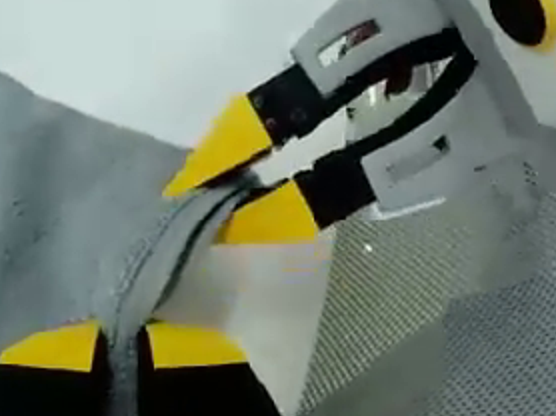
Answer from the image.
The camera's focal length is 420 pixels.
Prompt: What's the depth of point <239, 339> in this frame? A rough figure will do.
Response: In camera coordinates, point <239, 339> has a depth of 0.21 meters.

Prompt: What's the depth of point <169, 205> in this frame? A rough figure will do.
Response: In camera coordinates, point <169, 205> has a depth of 0.15 meters.

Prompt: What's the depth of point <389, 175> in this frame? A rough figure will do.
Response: In camera coordinates, point <389, 175> has a depth of 0.15 meters.

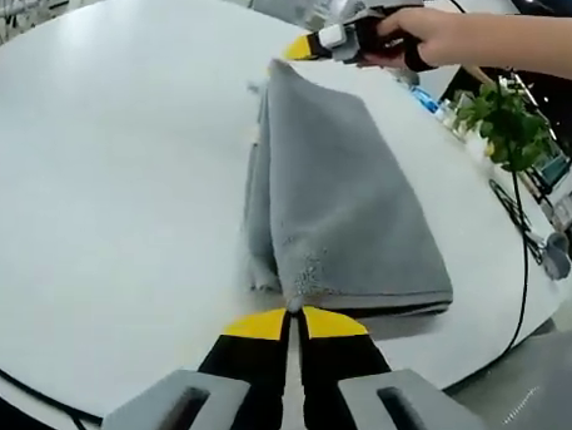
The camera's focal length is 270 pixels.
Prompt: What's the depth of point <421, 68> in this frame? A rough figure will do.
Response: In camera coordinates, point <421, 68> has a depth of 0.23 meters.

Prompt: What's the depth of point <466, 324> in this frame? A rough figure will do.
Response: In camera coordinates, point <466, 324> has a depth of 0.22 meters.

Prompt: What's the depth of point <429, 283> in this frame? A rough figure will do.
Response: In camera coordinates, point <429, 283> has a depth of 0.18 meters.

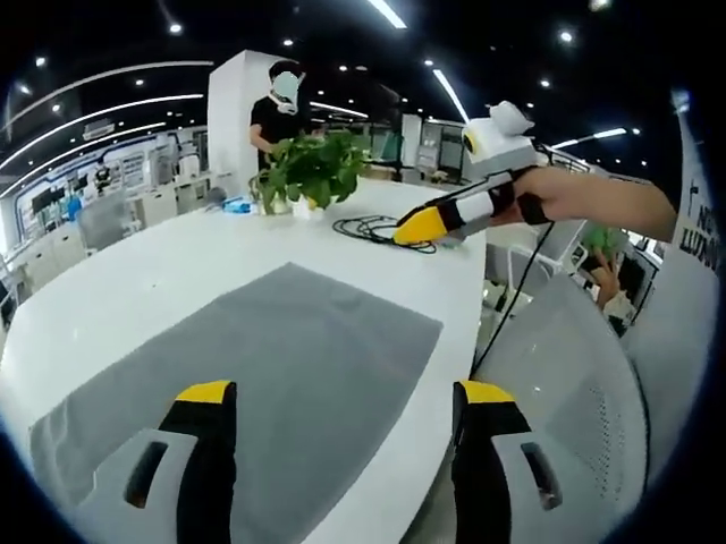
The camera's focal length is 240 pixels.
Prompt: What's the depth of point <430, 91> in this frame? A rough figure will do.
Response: In camera coordinates, point <430, 91> has a depth of 3.78 meters.

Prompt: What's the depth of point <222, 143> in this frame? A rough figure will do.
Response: In camera coordinates, point <222, 143> has a depth of 2.72 meters.

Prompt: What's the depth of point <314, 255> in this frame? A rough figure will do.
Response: In camera coordinates, point <314, 255> has a depth of 0.55 meters.

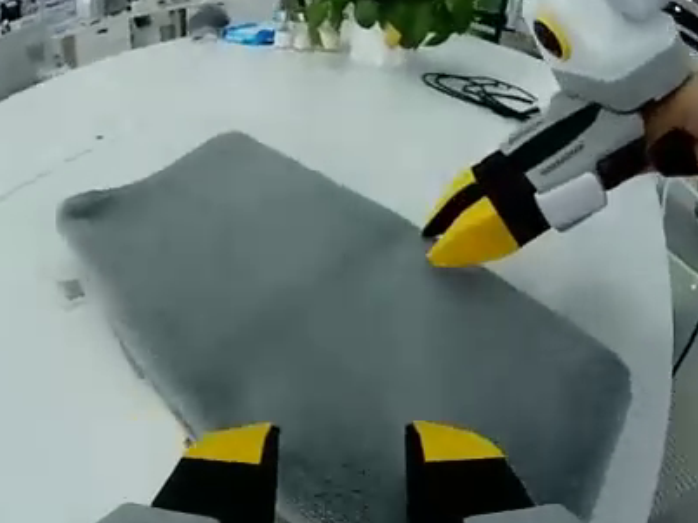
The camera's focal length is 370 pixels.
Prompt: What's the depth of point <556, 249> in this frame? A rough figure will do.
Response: In camera coordinates, point <556, 249> has a depth of 0.28 meters.

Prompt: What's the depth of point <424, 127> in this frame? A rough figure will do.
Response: In camera coordinates, point <424, 127> has a depth of 0.42 meters.

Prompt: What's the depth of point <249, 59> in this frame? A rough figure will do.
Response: In camera coordinates, point <249, 59> has a depth of 0.61 meters.

